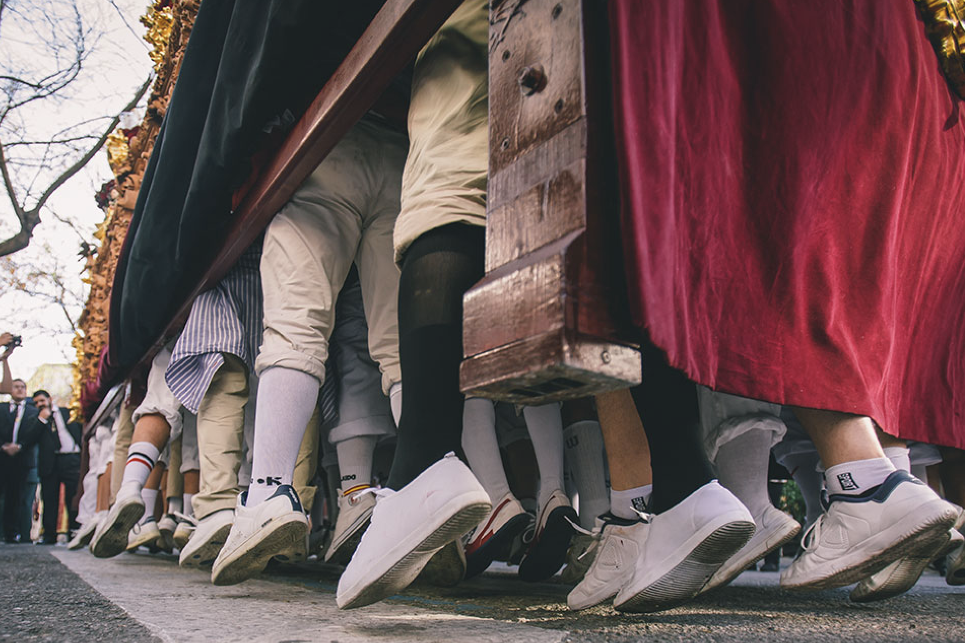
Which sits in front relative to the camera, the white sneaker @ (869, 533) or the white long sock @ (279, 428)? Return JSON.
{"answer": "white sneaker"}
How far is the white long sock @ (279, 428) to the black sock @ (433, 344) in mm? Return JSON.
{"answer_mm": 583}
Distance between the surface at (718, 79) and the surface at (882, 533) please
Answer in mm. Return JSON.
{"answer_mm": 708}
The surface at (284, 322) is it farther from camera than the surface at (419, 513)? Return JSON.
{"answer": true}
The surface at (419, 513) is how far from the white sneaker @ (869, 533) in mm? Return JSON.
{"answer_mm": 669}
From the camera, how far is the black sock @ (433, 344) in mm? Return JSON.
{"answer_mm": 1100}
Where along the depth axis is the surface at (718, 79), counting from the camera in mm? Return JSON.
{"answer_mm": 1099}
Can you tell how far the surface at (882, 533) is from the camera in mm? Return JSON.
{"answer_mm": 1092}
